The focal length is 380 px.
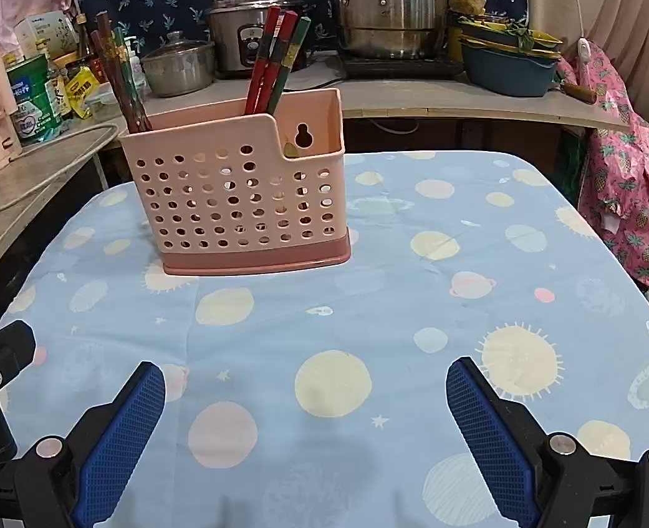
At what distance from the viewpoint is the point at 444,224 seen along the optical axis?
1.286 feet

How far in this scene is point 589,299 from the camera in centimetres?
28.9

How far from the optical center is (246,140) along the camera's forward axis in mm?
279

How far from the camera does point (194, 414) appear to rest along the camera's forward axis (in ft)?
0.793

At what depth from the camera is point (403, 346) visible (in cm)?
27.7

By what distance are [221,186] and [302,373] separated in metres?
0.161

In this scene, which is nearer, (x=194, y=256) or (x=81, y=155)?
(x=194, y=256)

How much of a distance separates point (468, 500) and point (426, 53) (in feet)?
2.846

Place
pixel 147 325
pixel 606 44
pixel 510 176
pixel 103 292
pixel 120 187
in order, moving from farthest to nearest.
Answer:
1. pixel 606 44
2. pixel 120 187
3. pixel 510 176
4. pixel 103 292
5. pixel 147 325

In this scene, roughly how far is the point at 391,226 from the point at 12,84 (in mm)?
834

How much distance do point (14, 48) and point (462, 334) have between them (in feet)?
4.041

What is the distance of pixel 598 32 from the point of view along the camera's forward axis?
0.832m

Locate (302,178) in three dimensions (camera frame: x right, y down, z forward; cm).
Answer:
(-1.8, -6.8, 30.5)

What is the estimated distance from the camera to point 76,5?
0.878 metres

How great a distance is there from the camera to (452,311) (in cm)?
29.7

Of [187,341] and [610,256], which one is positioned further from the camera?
[610,256]

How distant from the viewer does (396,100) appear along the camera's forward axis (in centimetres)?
66.3

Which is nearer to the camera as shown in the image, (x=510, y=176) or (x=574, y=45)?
(x=510, y=176)

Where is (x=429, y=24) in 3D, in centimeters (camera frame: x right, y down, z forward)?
(23.9, -53.3, 72.1)

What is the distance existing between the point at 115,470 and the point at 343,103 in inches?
26.39

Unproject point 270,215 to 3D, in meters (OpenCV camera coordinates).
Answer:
(-0.046, -0.041, 0.323)

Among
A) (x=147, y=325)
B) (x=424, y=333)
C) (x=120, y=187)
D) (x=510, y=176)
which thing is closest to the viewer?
(x=424, y=333)

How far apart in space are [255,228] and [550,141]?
2.584ft
